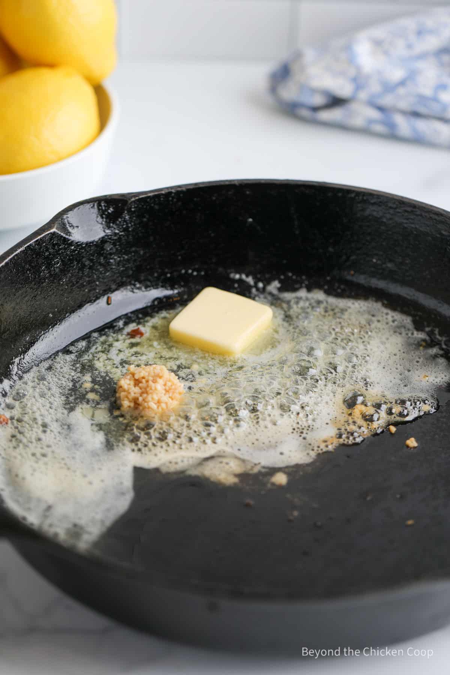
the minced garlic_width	2.6 centimeters
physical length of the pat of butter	4.3 centimeters
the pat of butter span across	2.7 centimeters
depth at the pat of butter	45.7 centimeters
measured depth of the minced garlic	42.0 centimeters
